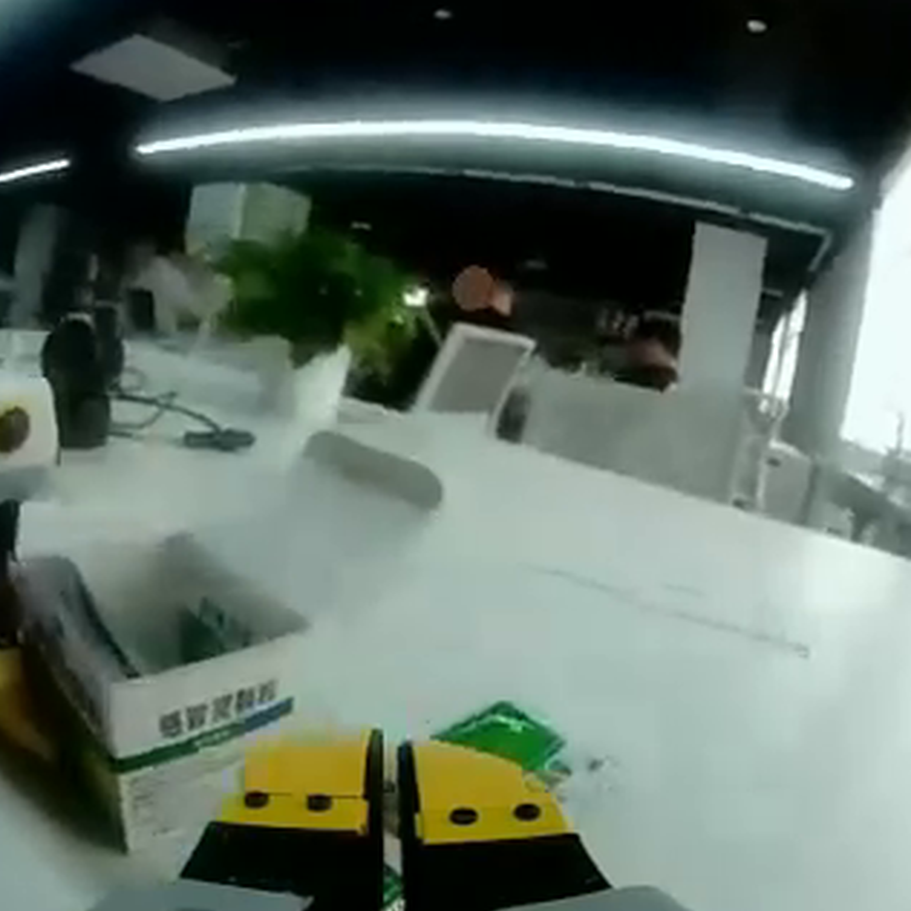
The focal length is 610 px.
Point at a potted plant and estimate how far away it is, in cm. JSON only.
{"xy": [315, 292], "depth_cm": 87.0}
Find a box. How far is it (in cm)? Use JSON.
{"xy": [168, 641], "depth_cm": 24.2}
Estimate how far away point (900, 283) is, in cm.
267.0
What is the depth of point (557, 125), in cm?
350.0
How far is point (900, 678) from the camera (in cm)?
36.1
